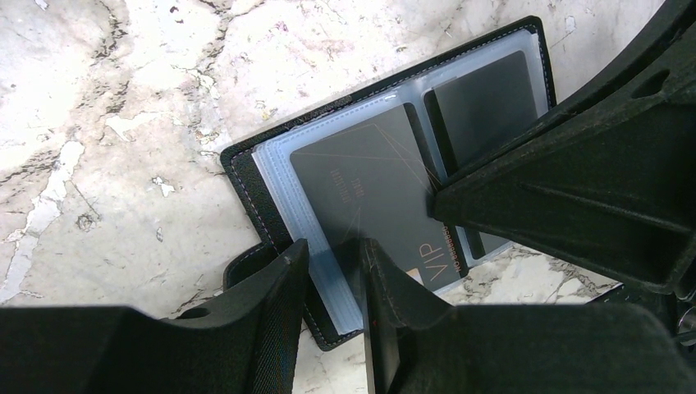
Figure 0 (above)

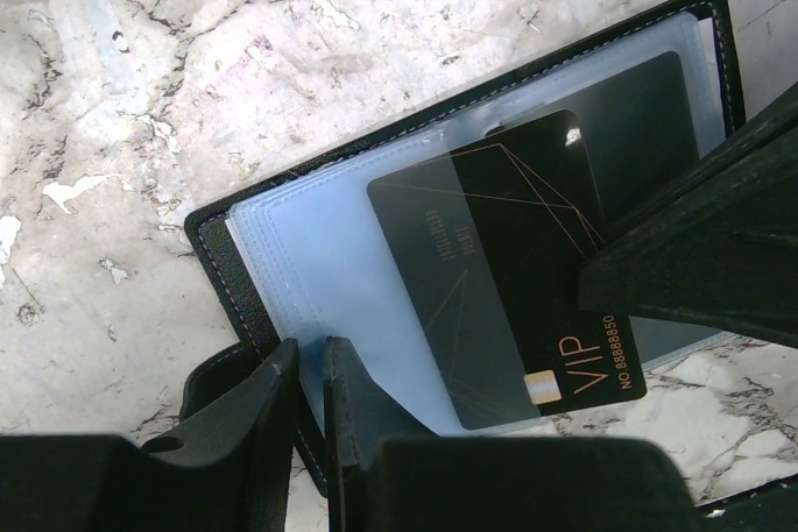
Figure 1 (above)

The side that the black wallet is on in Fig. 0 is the left.
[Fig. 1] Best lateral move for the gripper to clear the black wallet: right.
